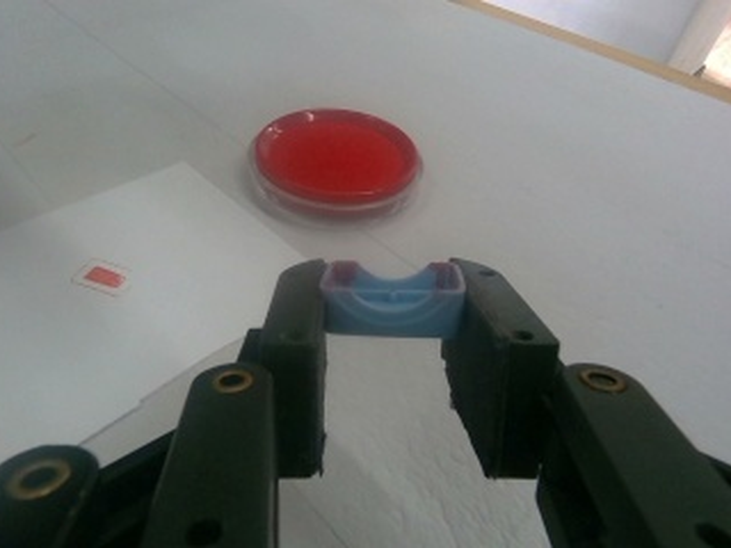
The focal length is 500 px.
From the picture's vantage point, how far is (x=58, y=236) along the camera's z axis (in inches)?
7.48

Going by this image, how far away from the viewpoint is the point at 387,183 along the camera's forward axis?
0.703 feet

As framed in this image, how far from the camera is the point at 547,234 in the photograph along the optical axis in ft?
0.738

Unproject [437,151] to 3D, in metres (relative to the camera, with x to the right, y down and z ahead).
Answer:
(0.038, -0.065, 0.265)

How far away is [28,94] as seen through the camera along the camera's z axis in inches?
10.37

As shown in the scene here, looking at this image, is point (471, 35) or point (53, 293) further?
point (471, 35)

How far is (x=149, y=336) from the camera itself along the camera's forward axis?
16.2 cm

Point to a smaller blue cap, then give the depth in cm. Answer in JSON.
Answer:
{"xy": [389, 300], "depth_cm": 8.1}

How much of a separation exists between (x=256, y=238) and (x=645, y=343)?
15.2 cm

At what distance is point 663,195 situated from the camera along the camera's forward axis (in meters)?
0.259

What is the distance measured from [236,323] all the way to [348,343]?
3.9 cm

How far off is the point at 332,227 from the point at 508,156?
0.116m

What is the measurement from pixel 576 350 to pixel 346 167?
0.120 meters

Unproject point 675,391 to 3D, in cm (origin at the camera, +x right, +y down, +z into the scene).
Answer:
(10.4, 4.0, 17.1)

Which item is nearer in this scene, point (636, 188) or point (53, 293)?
point (53, 293)

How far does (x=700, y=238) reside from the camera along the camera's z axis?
0.772ft

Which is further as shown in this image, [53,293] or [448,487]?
[53,293]

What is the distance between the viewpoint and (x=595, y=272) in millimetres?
210
